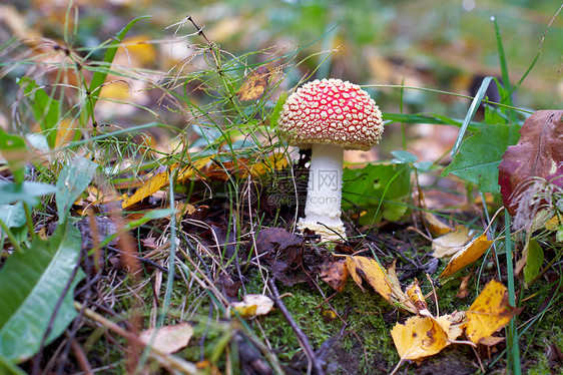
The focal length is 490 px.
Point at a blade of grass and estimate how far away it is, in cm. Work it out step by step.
Position in the image: (103, 73)
Edge pixels: (80, 123), (137, 17)
Size in the image = √((137 - 80)² + (123 - 17)²) = 120 px
Physical size ≈ 7.2 cm
Distance from the camera = focal length · physical size / size in the image = 490 · 7.2 / 120 = 29.4 cm
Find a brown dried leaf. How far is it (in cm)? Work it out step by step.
Position in the image: (380, 281)
Edge pixels: (346, 257), (417, 310)
Size in the image = √((417 - 346)² + (310 - 257)²) = 89 px
Physical size ≈ 4.7 cm
Distance from the camera = focal length · physical size / size in the image = 490 · 4.7 / 89 = 25.9 cm
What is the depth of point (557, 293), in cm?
26.2
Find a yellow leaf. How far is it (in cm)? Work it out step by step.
Position in the image: (163, 181)
Edge pixels: (121, 204), (211, 156)
Size in the image = √((211 - 121)² + (204 - 156)²) = 102 px
Physical size ≈ 5.8 cm
Distance from the camera = focal length · physical size / size in the image = 490 · 5.8 / 102 = 27.9 cm
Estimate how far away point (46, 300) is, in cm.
20.7
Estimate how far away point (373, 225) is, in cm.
34.8
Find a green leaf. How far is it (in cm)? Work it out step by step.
Position in the image: (482, 156)
Edge pixels: (465, 179), (505, 126)
Size in the image = √((505 - 465)² + (179 - 126)²) = 66 px
Physical size ≈ 3.8 cm
Distance from the camera = focal length · physical size / size in the image = 490 · 3.8 / 66 = 28.2 cm
